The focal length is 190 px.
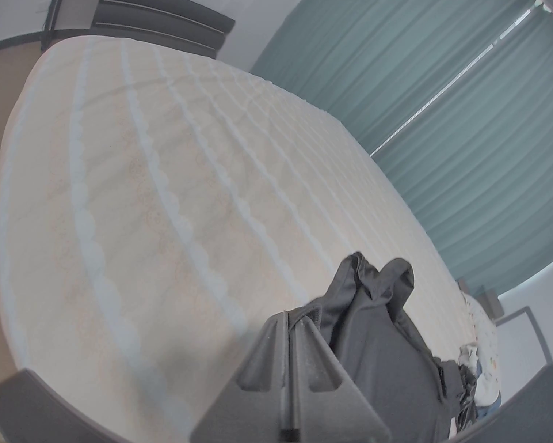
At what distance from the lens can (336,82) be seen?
4.453ft

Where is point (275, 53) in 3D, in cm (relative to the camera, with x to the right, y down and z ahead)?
(-3.4, -174.8, 157.8)

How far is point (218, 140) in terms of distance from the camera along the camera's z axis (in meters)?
0.254

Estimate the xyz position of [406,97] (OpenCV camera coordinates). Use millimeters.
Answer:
(967, -938, 1072)

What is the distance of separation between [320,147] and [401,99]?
1.236 m

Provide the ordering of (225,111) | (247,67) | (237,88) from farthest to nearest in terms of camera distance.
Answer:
(247,67) > (237,88) > (225,111)

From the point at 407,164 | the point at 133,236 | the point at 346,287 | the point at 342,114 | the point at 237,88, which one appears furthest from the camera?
the point at 342,114

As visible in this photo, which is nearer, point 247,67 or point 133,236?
point 133,236

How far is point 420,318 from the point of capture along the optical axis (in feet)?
1.074

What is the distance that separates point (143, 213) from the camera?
5.59 inches

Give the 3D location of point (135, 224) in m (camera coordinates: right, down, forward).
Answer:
(-0.114, 0.003, 0.133)

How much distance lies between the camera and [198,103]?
276 mm

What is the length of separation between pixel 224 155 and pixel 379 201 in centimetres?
55.3

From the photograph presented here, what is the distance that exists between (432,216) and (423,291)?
1.146 meters

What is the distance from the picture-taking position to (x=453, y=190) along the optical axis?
1.060 meters

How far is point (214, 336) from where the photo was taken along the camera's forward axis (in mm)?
123

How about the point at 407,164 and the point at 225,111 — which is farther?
the point at 407,164

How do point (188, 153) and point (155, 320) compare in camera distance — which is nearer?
point (155, 320)

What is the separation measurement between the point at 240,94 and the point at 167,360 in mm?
495

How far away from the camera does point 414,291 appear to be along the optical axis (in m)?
0.385

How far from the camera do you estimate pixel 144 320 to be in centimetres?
10.3

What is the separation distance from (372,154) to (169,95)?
59.30 inches

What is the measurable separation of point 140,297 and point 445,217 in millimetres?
1734
